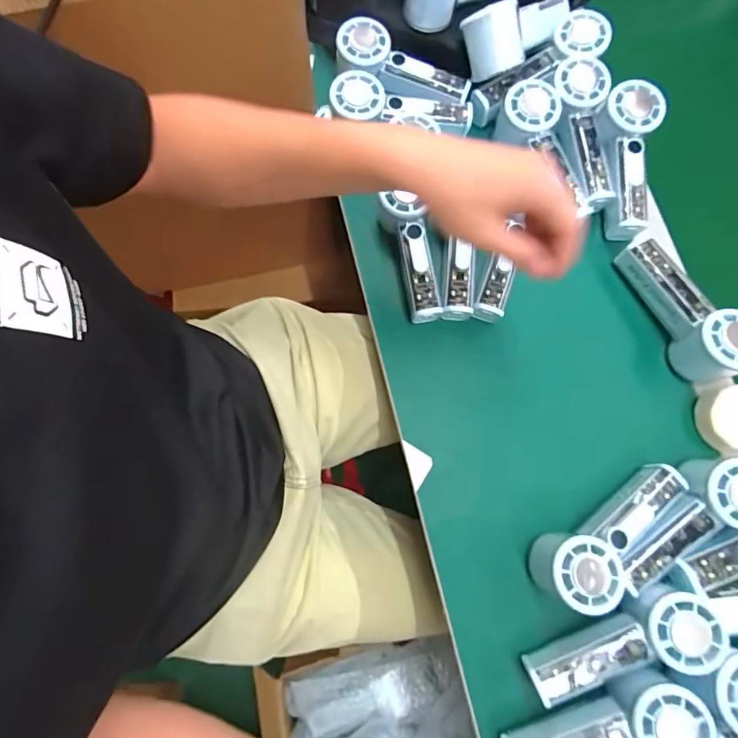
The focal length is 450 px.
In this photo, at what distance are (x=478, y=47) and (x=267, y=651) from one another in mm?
669

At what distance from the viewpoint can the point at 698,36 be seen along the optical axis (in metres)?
0.77

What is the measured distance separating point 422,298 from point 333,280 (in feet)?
1.50

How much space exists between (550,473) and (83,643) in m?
0.43

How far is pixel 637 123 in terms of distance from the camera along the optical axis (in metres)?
0.46

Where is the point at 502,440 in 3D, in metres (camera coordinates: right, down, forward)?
(0.151, 0.080, 0.523)

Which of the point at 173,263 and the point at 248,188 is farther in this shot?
the point at 173,263

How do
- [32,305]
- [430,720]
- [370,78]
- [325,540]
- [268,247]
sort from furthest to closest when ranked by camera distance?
[268,247]
[430,720]
[325,540]
[370,78]
[32,305]

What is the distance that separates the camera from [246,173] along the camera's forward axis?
1.148 feet

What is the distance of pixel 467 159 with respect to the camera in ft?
0.95

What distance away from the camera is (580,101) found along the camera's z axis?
0.46m

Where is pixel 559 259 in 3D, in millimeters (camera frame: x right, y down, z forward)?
(132, -77, 315)

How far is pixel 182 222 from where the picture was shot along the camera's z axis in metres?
0.84

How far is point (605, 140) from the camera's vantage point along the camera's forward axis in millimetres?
479

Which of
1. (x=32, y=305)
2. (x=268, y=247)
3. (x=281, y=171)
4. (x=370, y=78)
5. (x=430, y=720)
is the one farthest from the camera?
(x=268, y=247)

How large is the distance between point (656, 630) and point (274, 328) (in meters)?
0.45

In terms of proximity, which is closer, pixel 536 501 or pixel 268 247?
pixel 536 501

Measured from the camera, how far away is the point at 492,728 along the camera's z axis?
40.6cm

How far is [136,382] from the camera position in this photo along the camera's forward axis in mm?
267

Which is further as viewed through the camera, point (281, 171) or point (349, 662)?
point (349, 662)

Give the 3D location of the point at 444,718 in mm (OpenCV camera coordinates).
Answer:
(105, 490, 660)

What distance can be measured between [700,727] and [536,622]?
0.404 feet
